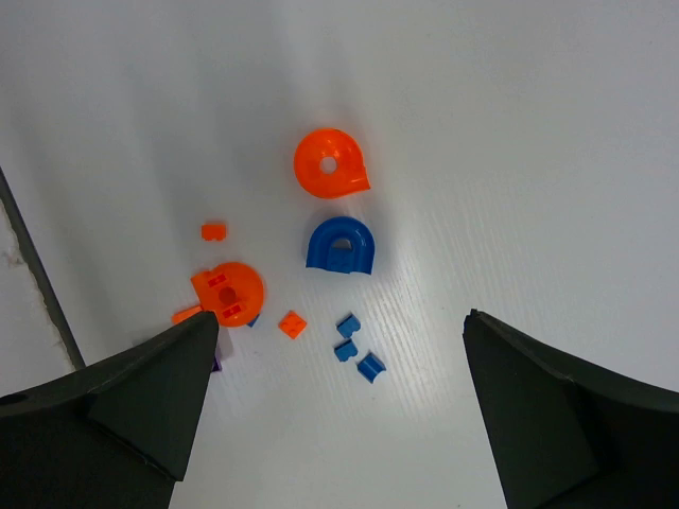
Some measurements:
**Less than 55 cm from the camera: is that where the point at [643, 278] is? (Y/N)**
Y

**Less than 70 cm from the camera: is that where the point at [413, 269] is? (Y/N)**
Y

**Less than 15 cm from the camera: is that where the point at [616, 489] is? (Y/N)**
Y

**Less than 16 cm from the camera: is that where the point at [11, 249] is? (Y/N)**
N

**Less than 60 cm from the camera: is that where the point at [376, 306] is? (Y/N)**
Y

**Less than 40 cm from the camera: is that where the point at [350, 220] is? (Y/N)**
Y

